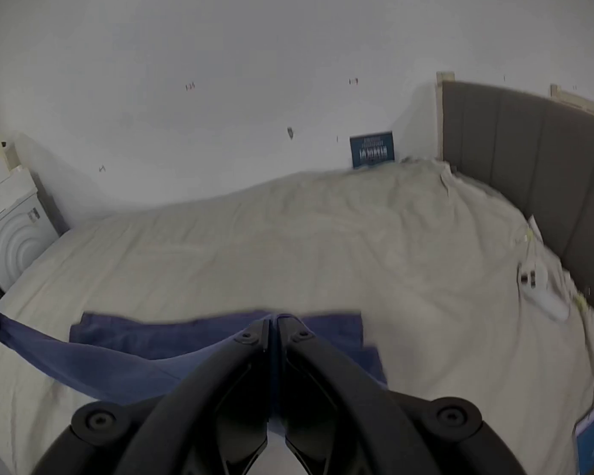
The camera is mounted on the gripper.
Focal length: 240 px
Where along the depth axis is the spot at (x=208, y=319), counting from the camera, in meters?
About 0.422 meters.
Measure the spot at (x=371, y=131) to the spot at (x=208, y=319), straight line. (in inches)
About 33.3 inches.
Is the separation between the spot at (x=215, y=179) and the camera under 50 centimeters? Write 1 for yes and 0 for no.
0
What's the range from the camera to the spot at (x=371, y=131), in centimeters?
About 85.6 centimeters.
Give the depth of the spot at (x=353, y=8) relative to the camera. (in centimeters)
About 58.3 centimeters.
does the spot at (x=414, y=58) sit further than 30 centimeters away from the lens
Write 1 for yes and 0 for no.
1
